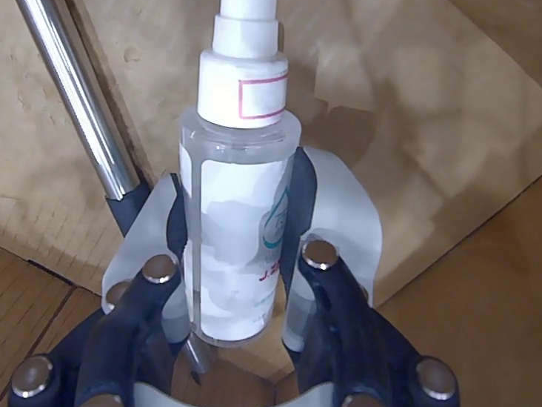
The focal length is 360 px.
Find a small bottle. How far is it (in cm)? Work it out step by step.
Position in the image: (239, 143)
Endpoints: (180, 150), (295, 150)
Size in the image = 295 − 180 = 115 px
Actual size ≈ 3.3 cm
Distance from the camera = focal length × actual size / size in the image = 360 × 3.3 / 115 = 10.3 cm
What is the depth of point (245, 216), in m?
0.104
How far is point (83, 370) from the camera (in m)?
0.067
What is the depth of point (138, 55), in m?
0.140
